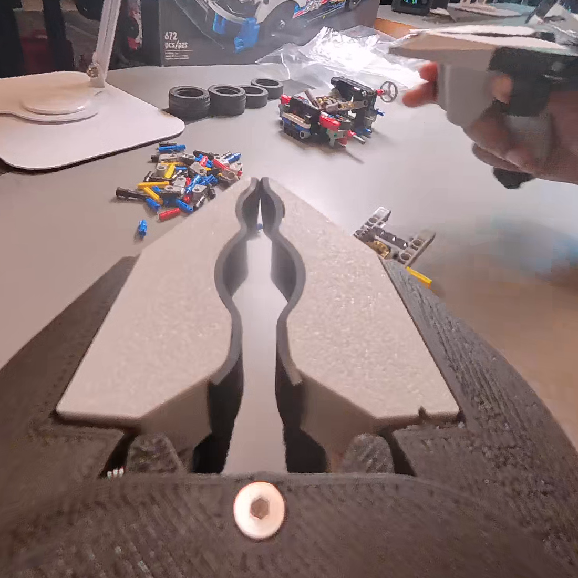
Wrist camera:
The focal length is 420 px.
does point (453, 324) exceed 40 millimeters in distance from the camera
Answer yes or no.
Yes
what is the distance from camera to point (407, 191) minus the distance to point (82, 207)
88 millimeters
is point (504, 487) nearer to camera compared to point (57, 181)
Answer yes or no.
Yes
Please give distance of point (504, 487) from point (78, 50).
2438 millimeters
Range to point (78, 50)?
1872 millimeters
